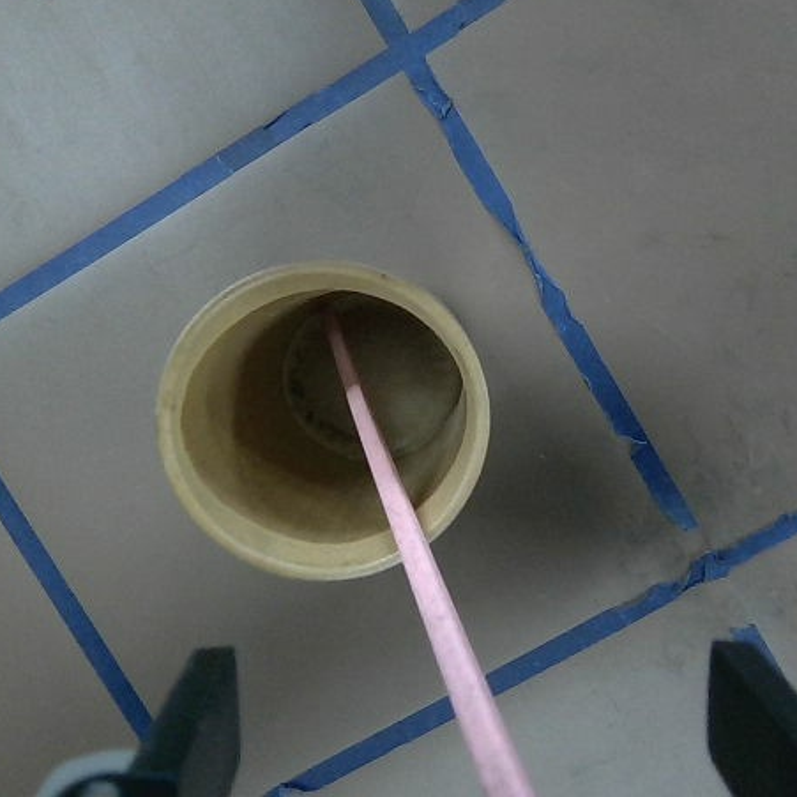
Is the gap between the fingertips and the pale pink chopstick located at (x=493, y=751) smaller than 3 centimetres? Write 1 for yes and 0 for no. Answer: 1
